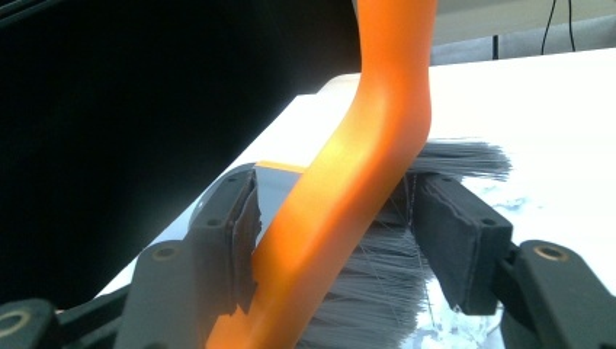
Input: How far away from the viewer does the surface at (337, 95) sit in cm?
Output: approx. 48.3 centimetres
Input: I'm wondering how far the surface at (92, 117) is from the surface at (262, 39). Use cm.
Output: approx. 51.2 centimetres
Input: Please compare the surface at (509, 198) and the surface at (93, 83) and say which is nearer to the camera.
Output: the surface at (509, 198)
